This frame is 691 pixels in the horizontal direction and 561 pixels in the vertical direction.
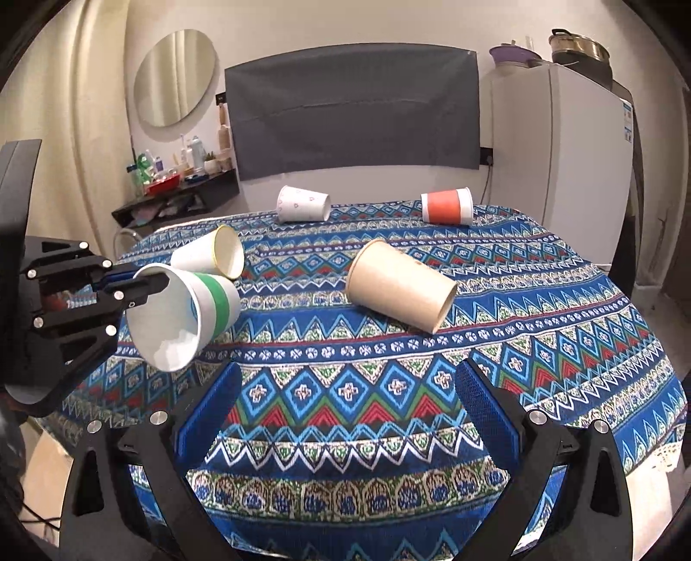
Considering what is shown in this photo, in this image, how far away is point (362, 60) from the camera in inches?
32.08

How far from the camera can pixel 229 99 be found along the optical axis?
36.45 inches

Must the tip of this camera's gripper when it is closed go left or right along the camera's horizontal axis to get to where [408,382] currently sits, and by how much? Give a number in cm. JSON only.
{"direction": "right", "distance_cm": 4.7}

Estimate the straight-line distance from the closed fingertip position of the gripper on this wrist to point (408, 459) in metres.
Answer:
0.080

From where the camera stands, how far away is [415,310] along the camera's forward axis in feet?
0.694

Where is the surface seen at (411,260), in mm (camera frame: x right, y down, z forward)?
(59, -23, 227)

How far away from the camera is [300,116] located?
972mm

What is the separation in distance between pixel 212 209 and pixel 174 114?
25.77 inches

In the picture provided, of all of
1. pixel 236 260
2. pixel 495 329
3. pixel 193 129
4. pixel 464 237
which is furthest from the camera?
pixel 193 129

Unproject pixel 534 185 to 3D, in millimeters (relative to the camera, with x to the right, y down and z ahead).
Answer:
(669, -358, 706)

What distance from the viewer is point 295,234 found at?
0.455 meters

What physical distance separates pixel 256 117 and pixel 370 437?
126.6cm

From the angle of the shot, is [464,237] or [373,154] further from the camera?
[373,154]

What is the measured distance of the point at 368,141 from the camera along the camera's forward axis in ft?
3.340

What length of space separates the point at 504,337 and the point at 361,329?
138 mm

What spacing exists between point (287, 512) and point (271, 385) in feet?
0.340

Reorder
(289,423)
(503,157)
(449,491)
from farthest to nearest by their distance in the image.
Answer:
(503,157) → (289,423) → (449,491)

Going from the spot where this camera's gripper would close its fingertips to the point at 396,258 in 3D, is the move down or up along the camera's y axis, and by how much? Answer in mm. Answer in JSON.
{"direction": "up", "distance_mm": 62}

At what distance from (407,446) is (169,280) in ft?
0.673

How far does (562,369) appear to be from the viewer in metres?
0.169

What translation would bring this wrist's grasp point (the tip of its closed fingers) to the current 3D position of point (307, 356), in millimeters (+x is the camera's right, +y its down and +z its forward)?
(-32, 22, 89)

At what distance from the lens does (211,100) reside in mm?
926

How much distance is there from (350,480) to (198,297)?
0.475 feet

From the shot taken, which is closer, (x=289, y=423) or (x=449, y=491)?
(x=449, y=491)

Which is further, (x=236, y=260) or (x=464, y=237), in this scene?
(x=464, y=237)

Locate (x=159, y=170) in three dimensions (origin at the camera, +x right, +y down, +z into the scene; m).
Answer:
(-0.968, -0.610, 1.043)

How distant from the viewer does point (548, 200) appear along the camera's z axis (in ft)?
2.110
